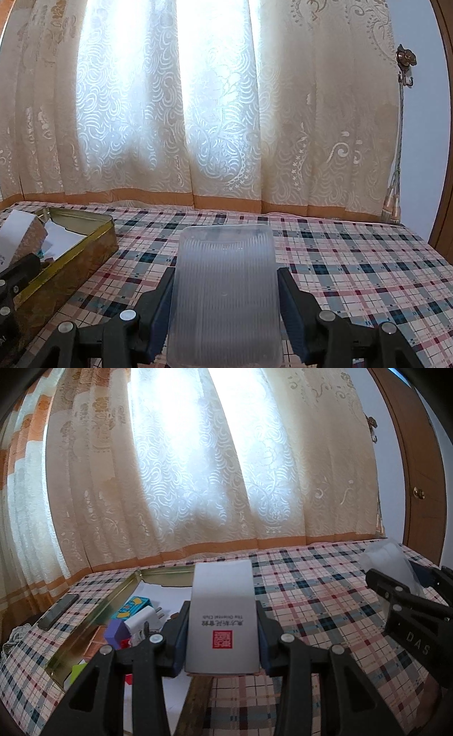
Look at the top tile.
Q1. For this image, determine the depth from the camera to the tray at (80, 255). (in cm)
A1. 21.6 cm

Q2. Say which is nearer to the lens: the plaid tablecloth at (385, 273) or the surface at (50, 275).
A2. the surface at (50, 275)

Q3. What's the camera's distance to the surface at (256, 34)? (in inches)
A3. 14.7 in

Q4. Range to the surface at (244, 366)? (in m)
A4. 0.071 m

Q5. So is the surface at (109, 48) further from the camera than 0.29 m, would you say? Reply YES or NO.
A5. YES

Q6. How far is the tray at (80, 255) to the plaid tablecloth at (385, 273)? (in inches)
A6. 17.0 in

